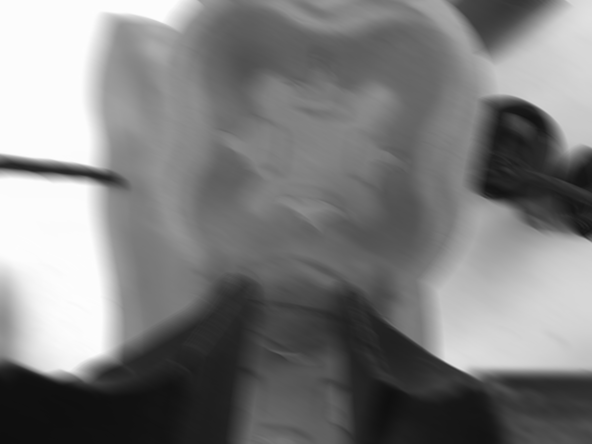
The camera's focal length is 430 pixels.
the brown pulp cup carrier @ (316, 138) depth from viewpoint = 6.5 inches
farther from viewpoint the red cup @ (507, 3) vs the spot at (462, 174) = the red cup @ (507, 3)
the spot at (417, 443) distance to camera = 1.9 inches
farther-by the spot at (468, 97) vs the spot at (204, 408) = 1.8 inches
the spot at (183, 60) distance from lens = 5.4 inches
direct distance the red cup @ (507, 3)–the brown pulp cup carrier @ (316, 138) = 11.7 inches
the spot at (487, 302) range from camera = 18.0 inches
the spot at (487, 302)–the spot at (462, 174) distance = 14.7 inches
